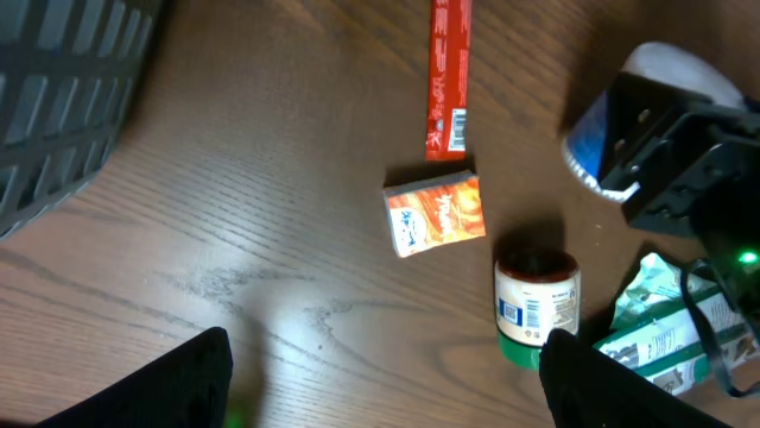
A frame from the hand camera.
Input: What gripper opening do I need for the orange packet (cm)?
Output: 5.1 centimeters.
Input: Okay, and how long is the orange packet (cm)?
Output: 7.2 centimeters.
